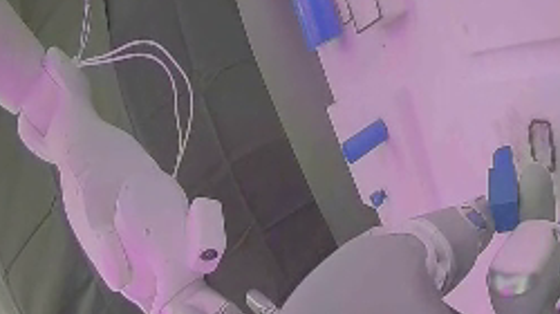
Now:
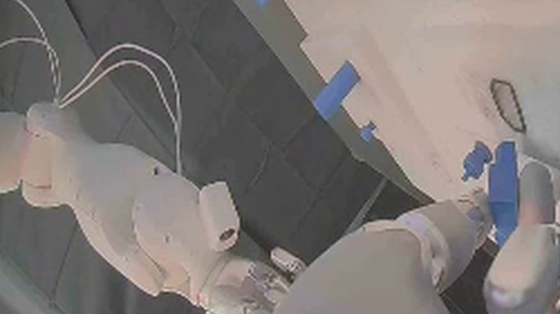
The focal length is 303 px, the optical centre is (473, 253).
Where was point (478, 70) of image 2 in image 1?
[517, 117]
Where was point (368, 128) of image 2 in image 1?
[377, 197]
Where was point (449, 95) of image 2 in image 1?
[478, 151]
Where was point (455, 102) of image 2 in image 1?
[484, 157]
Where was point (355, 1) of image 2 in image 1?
[404, 60]
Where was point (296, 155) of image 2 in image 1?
[278, 242]
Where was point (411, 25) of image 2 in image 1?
[457, 82]
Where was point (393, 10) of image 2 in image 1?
[443, 67]
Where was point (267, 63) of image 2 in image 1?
[269, 143]
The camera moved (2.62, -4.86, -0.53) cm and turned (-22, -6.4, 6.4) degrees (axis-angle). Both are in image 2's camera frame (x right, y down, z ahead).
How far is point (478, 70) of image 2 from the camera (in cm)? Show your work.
Match in image 1: (517, 117)
Lens distortion: too large to triangulate
Depth ≈ 12.0 cm
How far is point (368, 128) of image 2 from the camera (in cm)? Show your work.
Match in image 1: (377, 197)
Lens distortion: too large to triangulate
Depth ≈ 27.4 cm
